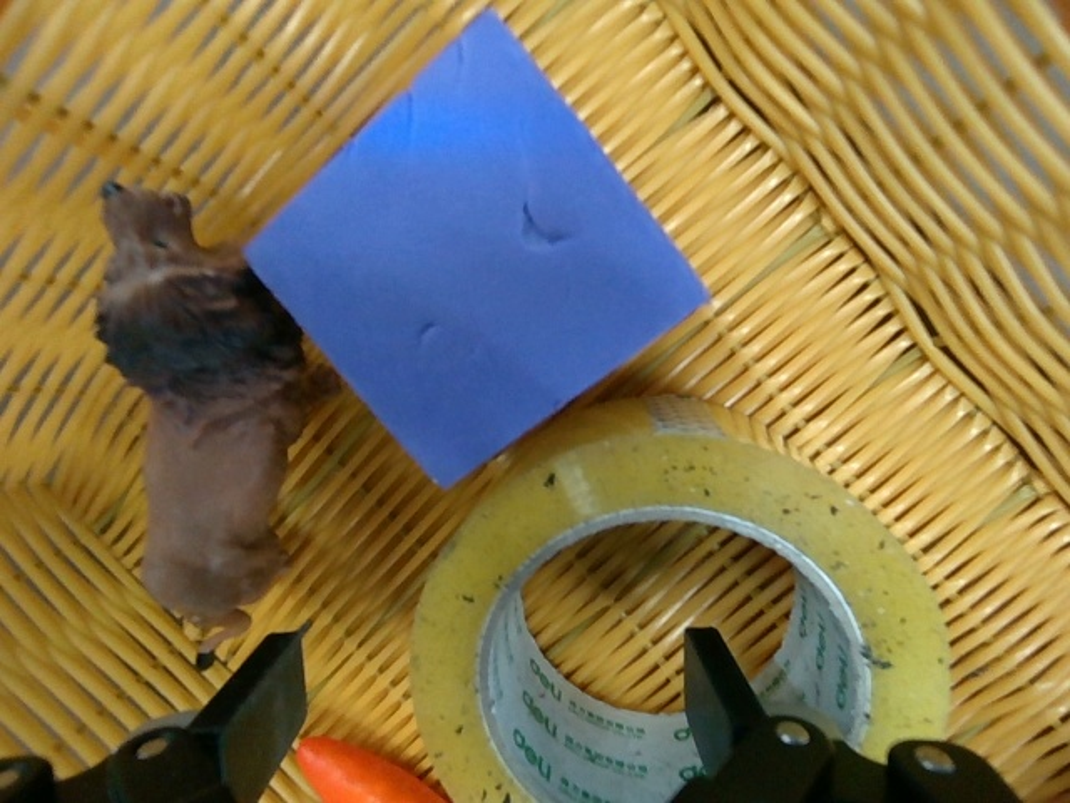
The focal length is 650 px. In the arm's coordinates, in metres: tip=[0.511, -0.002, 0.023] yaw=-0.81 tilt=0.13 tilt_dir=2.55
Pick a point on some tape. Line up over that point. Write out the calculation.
Tape: pixel (510, 731)
Going straight down, the gripper lands at: (496, 639)
Gap right in the image ≈ 0.006 m
Gap up in the image ≈ -0.013 m
Image right, in the arm's axes = (cos(yaw), sin(yaw)) = (cos(-0.81), sin(-0.81)) = (0.689, -0.724)
Image up, in the arm's axes = (-sin(yaw), cos(yaw)) = (0.724, 0.689)
Move = gap right · image right + gap up · image up = 0.006 · (0.689, -0.724) + (-0.013) · (0.724, 0.689) = (-0.005, -0.013) m
Target = tip + move = (0.511, -0.002) + (-0.005, -0.013) = (0.506, -0.015) m
Length of the move = √((-0.005)² + (-0.013)²) = 0.014 m
Lined up to begin with (within 0.02 m)? 0.014 < 0.02, so yes
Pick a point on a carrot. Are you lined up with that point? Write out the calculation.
Carrot: pixel (346, 773)
Going straight down, the gripper lands at: (496, 639)
Gap right in the image ≈ -0.045 m
Gap up in the image ≈ -0.046 m
Image right, in the arm's axes = (cos(yaw), sin(yaw)) = (cos(-0.81), sin(-0.81)) = (0.689, -0.724)
Image up, in the arm's axes = (-sin(yaw), cos(yaw)) = (0.724, 0.689)
Move = gap right · image right + gap up · image up = -0.045 · (0.689, -0.724) + (-0.046) · (0.724, 0.689) = (-0.064, 0.001) m
Target = tip + move = (0.511, -0.002) + (-0.064, 0.001) = (0.447, -0.001) m
Length of the move = √((-0.064)² + 0.001²) = 0.064 m
Lined up (within 0.02 m)? 0.064 ≥ 0.02, so no
